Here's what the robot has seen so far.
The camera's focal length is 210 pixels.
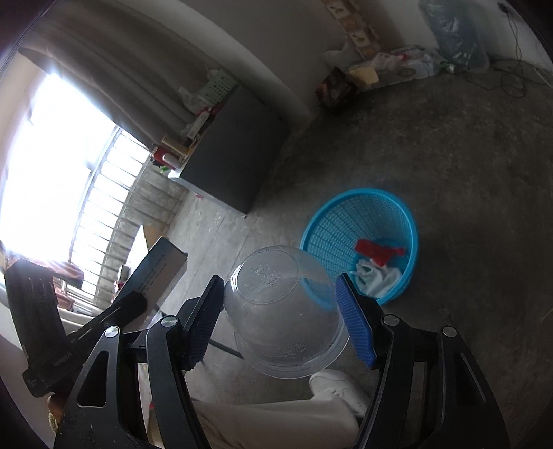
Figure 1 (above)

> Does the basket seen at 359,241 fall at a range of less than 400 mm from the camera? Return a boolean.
false
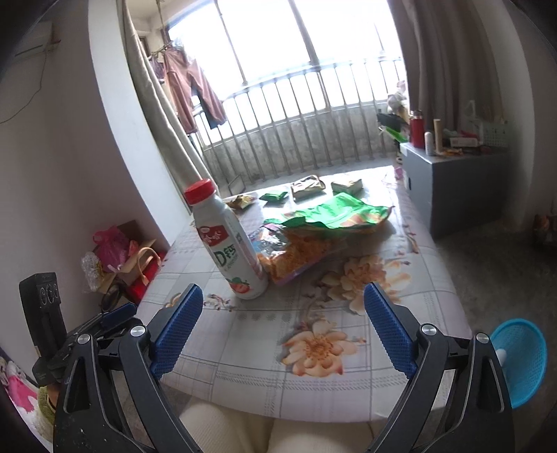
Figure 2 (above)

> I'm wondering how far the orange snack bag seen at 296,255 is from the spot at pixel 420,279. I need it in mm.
It comes to 194 mm.
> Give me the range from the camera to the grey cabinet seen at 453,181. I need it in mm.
688 mm, roughly.
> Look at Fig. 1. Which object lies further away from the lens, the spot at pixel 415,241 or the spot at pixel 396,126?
The spot at pixel 396,126, I'd say.
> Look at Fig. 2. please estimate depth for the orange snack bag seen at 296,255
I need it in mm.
That's 336 mm.
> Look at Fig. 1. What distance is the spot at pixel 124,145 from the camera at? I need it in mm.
That's 1532 mm.
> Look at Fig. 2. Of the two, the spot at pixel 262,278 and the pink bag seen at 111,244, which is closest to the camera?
The spot at pixel 262,278.
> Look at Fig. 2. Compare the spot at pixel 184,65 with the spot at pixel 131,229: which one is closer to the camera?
The spot at pixel 131,229, by the look of it.
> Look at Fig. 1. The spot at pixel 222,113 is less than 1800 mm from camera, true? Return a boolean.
true
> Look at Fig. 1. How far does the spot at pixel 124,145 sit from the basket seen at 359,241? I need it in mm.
Approximately 2169 mm.
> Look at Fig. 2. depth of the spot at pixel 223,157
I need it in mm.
Its depth is about 2277 mm.
